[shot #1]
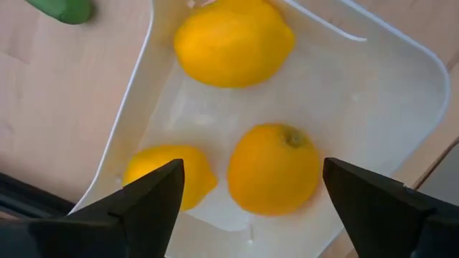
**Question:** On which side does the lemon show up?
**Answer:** Left.

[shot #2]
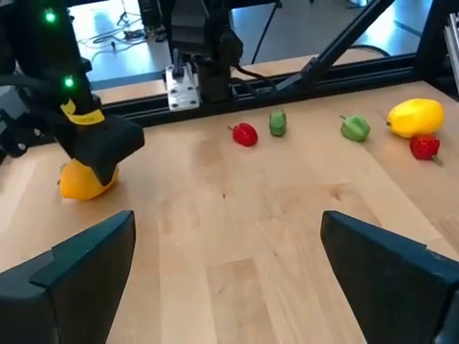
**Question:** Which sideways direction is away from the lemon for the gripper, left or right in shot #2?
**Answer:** Left.

